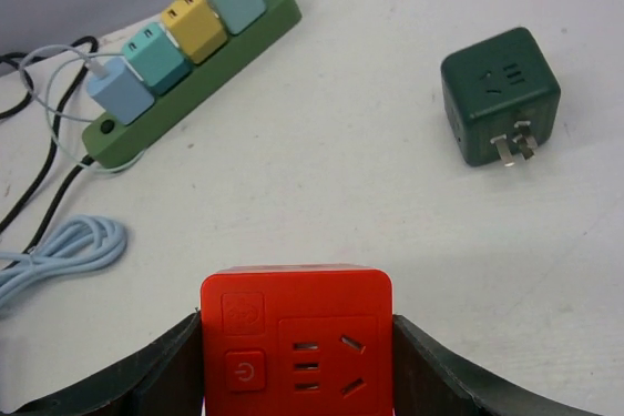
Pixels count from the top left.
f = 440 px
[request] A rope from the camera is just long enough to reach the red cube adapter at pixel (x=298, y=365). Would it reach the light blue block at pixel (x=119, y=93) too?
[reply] No.
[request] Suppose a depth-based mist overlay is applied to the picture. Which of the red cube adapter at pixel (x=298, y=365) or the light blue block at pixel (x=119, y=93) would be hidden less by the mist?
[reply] The red cube adapter.
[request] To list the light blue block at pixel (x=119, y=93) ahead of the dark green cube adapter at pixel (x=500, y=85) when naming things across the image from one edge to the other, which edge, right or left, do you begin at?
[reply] Left.
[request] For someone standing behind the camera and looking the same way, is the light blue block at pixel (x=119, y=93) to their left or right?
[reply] Left.
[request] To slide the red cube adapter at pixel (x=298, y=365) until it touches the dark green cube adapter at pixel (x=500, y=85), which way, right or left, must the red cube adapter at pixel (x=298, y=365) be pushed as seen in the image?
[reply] Right.
